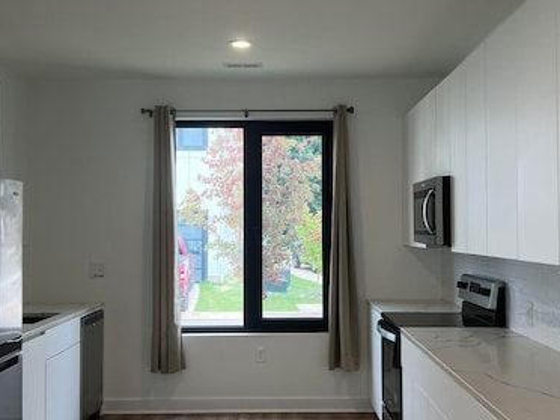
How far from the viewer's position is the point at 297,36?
12.2 ft

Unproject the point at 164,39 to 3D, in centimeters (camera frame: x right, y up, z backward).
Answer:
(-70, 104, -377)

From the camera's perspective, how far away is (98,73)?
4.65 meters

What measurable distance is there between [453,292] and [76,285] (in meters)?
2.90

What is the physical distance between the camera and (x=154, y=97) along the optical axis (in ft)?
16.0

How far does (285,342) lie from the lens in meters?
4.86

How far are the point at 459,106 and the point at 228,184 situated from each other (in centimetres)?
220

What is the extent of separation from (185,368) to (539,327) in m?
2.77

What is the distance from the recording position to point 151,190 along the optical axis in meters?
4.87

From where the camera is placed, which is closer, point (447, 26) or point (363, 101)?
point (447, 26)

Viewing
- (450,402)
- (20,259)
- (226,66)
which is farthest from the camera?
(226,66)

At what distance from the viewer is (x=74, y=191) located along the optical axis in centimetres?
488

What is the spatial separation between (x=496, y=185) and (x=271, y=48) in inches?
73.8

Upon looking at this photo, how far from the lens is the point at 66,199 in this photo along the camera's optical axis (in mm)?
4876

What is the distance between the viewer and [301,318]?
4.92 m

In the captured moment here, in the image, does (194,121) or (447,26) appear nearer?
(447,26)

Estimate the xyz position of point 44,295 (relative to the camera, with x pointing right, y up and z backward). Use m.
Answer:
(-1.84, -0.67, -4.84)

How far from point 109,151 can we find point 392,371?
9.04ft

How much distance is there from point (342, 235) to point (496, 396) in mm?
2719

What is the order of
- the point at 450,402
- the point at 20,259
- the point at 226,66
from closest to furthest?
the point at 450,402 < the point at 20,259 < the point at 226,66

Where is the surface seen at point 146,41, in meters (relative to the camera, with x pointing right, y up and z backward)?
(-0.82, 1.04, -3.81)

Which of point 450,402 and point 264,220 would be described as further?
point 264,220

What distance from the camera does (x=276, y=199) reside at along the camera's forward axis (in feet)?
16.2
